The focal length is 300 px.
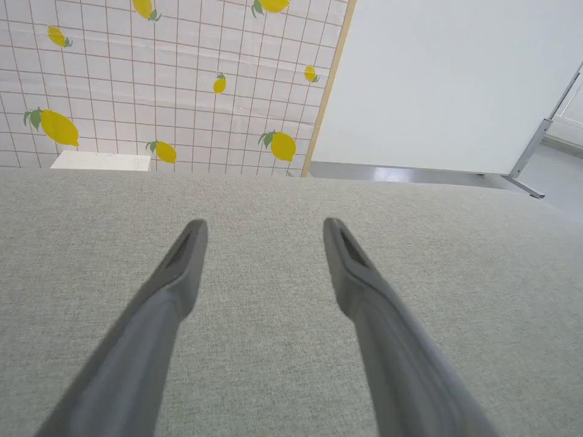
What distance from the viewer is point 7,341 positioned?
0.444 ft

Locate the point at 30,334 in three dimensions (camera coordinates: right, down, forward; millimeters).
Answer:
(-139, 63, 142)

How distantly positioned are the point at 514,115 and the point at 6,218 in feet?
5.42

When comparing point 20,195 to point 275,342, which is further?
point 20,195

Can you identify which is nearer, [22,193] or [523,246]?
[22,193]

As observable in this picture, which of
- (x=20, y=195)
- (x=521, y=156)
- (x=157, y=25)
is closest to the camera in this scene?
(x=20, y=195)

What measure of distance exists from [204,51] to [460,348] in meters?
0.73

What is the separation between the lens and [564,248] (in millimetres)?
385

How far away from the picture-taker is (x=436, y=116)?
118.9cm

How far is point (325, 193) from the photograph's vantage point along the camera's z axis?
0.36 meters

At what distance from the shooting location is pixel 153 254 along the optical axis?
0.21 metres

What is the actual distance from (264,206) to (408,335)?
242 millimetres

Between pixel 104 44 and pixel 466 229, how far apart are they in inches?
29.92

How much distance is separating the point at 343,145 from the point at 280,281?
99.7cm

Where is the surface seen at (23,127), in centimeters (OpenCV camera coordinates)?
(-65.0, -22.3, 62.6)

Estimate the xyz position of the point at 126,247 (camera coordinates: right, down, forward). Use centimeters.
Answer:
(-12.2, 2.2, 20.7)

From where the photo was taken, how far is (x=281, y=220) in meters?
0.28

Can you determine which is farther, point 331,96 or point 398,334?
point 331,96

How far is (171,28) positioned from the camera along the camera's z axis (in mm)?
611

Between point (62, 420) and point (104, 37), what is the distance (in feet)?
2.55

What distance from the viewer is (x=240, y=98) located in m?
0.75

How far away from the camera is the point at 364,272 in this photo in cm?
8.3

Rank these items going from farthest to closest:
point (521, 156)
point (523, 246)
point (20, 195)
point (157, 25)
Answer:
1. point (521, 156)
2. point (157, 25)
3. point (523, 246)
4. point (20, 195)
